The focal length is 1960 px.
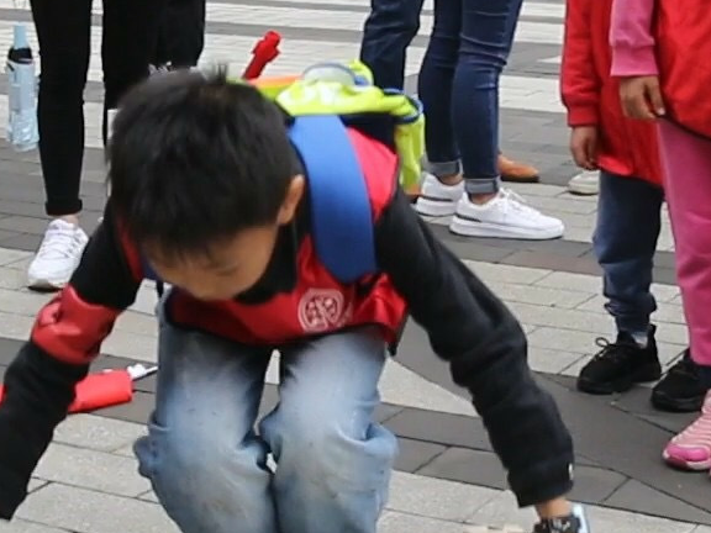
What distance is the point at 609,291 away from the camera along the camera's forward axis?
4.57 meters

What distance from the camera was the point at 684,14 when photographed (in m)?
3.93

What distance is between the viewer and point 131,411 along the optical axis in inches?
168

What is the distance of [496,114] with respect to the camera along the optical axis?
5938mm

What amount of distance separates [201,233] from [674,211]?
1.90 meters

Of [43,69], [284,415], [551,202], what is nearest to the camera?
[284,415]

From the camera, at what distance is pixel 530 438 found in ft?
8.64

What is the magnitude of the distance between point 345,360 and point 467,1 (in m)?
3.21

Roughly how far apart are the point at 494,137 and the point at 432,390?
1591 mm

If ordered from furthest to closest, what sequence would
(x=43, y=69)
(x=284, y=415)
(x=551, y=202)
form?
(x=551, y=202)
(x=43, y=69)
(x=284, y=415)

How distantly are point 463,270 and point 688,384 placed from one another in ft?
5.80

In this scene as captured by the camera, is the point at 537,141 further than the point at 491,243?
Yes

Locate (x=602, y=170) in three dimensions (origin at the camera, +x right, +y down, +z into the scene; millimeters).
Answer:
(563, -220, 4564)

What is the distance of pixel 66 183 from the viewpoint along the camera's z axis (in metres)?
5.35

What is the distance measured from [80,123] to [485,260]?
1244 mm

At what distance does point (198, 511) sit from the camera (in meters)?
2.77

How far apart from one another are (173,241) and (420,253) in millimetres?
399

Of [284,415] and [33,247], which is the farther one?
[33,247]

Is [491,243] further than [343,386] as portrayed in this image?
Yes

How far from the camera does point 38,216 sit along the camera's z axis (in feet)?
20.7

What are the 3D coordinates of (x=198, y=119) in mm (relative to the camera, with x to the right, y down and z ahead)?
(-195, -183, 2420)

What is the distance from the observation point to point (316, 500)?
2.75 meters

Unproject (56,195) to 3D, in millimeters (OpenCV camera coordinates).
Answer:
(-825, -195, 5356)
